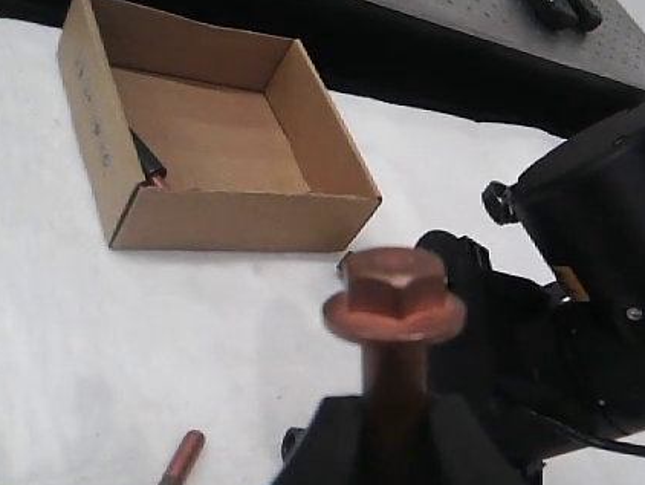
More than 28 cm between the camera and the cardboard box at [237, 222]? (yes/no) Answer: yes
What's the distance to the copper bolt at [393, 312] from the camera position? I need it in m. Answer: around 0.100 m
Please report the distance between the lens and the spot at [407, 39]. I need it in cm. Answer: around 65.5 cm
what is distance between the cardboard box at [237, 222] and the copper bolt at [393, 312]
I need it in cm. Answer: around 32.0 cm
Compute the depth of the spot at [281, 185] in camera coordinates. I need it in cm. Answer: around 48.9 cm
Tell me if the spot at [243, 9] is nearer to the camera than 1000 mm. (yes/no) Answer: yes
